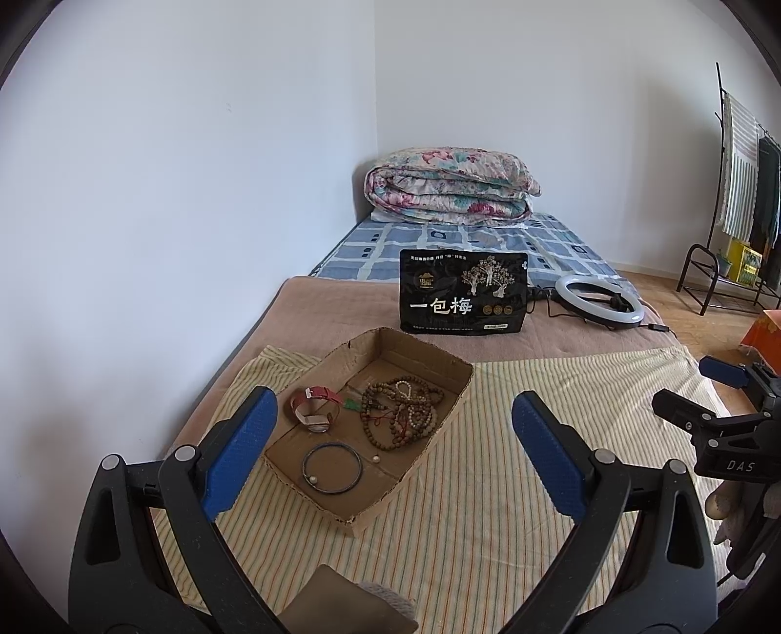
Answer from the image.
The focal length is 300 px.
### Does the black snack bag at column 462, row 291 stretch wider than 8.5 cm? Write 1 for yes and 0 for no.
1

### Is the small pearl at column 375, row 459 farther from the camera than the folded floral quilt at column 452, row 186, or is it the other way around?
folded floral quilt

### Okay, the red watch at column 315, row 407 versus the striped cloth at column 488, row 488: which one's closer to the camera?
striped cloth

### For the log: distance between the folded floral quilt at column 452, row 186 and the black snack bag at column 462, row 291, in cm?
79.0

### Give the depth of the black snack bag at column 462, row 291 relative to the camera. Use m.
0.523

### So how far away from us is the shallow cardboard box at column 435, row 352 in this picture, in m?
0.410

